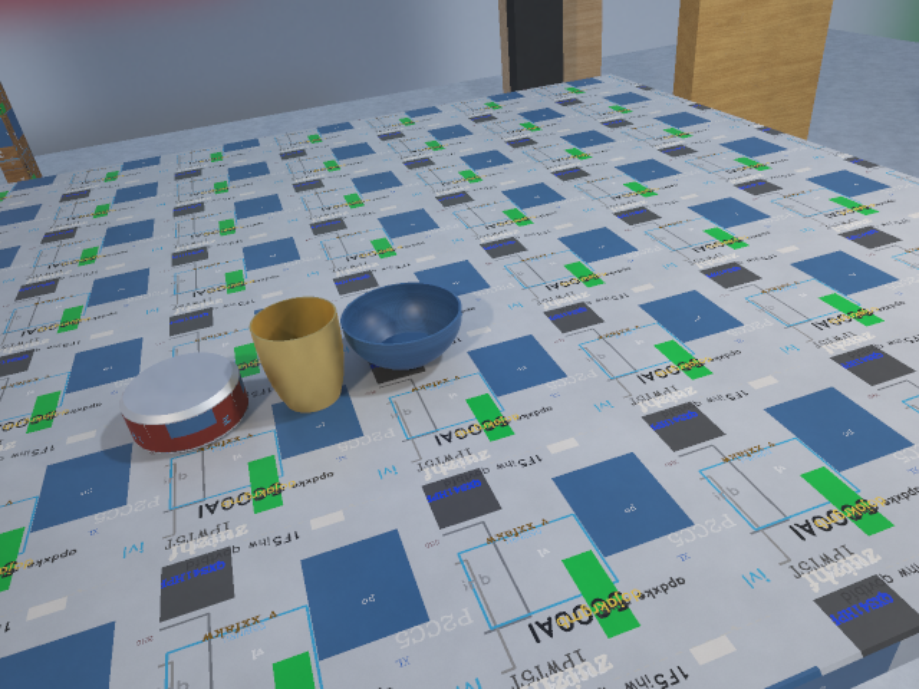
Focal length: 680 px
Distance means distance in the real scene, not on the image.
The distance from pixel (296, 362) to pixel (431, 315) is 0.14 metres.
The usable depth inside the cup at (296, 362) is 0.07 metres.
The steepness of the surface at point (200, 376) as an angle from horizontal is 0 deg.
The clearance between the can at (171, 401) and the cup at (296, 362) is 0.02 metres.
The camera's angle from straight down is 57 deg.
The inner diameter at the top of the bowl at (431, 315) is 0.09 metres.
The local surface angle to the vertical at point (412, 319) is 43 deg.
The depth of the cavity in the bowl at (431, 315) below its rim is 0.04 metres.
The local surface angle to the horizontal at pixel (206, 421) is 90 deg.
